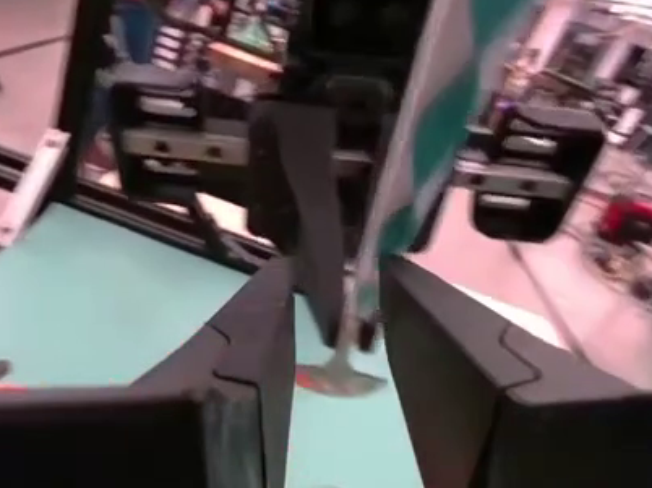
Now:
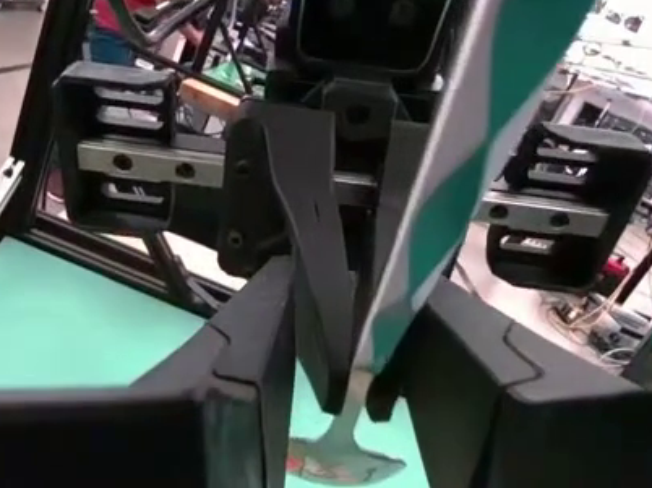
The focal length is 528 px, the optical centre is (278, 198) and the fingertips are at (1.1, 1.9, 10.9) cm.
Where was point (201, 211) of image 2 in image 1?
[229, 179]
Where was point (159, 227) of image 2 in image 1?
[194, 192]
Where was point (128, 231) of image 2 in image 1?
[167, 198]
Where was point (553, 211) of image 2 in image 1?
[522, 179]
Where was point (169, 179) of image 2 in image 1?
[201, 158]
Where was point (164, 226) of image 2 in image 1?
[198, 190]
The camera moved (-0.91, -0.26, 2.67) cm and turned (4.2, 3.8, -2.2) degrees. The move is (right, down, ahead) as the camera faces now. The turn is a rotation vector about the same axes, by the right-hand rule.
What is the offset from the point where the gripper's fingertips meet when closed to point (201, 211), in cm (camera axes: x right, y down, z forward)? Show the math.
Same point in image 1: (229, 179)
Lens distortion: small, but the parallax is too slight for a reliable depth
Depth ~ 18.7 cm
Right of the camera = (x - centre x) * depth / focal length = (201 - 278) * 18.7 / 528 = -2.7 cm
Down from the camera = (y - centre y) * depth / focal length = (211 - 198) * 18.7 / 528 = 0.5 cm
From the fingertips = (right, down, depth) - fingertips = (-2.7, 0.5, 18.7) - (1.1, 1.9, 10.9) = (-3.8, -1.4, 7.8) cm
Would closing now pinch that exact spot? no
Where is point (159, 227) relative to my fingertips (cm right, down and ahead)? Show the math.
Same point in image 1: (194, 192)
Lens distortion: small
Without the rotation = (194, 192) rotated by (-4.2, -3.8, 2.2) degrees = (157, 227)
Shift in x = 157 - 159 = -2 px, too small to triangulate
Depth ~ 18.8 cm
Right of the camera = (x - centre x) * depth / focal length = (159 - 278) * 18.8 / 528 = -4.2 cm
Down from the camera = (y - centre y) * depth / focal length = (227 - 198) * 18.8 / 528 = 1.0 cm
From the fingertips = (right, down, depth) - fingertips = (-4.2, 1.0, 18.8) - (1.1, 1.9, 10.9) = (-5.3, -0.9, 7.9) cm
Would closing now pinch that exact spot? no
